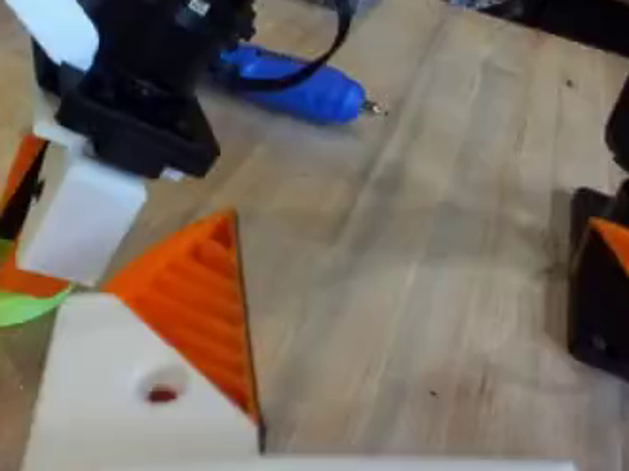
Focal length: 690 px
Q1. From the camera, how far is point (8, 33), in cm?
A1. 59.5 cm

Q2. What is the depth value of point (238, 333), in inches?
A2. 5.0 in

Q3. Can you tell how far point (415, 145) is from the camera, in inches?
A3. 23.9 in

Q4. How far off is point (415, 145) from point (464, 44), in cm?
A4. 28.9 cm

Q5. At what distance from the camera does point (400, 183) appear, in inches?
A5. 21.6 in

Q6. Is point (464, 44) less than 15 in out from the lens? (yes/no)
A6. no

